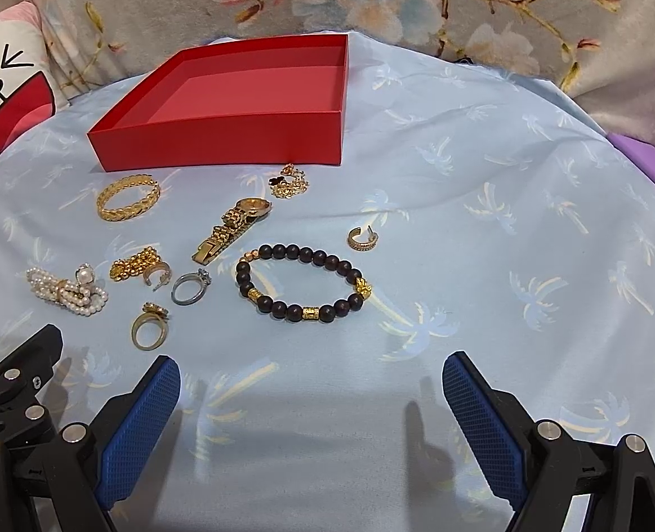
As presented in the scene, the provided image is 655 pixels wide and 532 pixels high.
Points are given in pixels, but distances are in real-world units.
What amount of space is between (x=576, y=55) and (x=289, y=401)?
2.029 ft

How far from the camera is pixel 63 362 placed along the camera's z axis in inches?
5.61

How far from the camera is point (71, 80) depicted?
0.50m

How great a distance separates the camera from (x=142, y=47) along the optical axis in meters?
0.46

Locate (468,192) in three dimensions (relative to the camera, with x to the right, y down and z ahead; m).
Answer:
(0.109, -0.056, 0.250)

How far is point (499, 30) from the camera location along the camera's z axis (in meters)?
0.39

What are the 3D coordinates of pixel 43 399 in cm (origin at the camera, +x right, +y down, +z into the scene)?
(-14.5, 6.9, 12.4)

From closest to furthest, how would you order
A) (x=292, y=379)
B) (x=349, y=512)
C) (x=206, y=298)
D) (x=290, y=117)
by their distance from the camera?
1. (x=349, y=512)
2. (x=292, y=379)
3. (x=206, y=298)
4. (x=290, y=117)

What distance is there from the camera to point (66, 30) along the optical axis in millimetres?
407

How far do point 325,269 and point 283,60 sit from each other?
365mm

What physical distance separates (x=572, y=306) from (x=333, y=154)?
209 mm

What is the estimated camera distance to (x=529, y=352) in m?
0.15

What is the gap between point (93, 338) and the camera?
157mm

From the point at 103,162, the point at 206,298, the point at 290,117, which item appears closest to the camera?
the point at 206,298

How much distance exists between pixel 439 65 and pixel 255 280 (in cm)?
40.8

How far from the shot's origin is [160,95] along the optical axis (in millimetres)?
375

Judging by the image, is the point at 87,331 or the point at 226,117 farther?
the point at 226,117

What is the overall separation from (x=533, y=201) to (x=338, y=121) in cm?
17.0

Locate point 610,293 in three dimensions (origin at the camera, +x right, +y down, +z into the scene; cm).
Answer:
(19.5, 1.8, 18.0)

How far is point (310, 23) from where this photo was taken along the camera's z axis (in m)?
0.45

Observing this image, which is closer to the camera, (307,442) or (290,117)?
(307,442)

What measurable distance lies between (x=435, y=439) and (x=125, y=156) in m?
0.33
